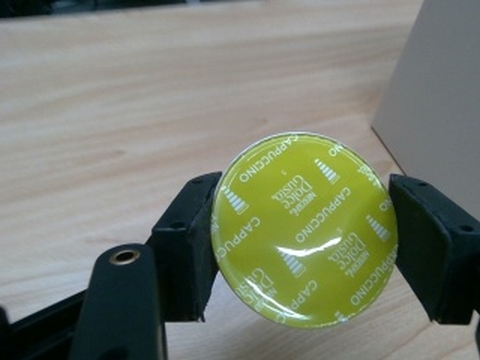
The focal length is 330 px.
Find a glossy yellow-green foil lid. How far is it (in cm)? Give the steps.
Position in the image: (305, 221)
Edge pixels: (304, 134), (304, 326)
Apparent size = 326 − 134 = 192 px
Actual size ≈ 4.5 cm
Depth = focal length × actual size / apparent size = 330 × 4.5 / 192 = 7.7 cm
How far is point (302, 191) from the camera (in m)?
0.08
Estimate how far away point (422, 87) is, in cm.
18.5
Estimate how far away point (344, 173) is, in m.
0.08
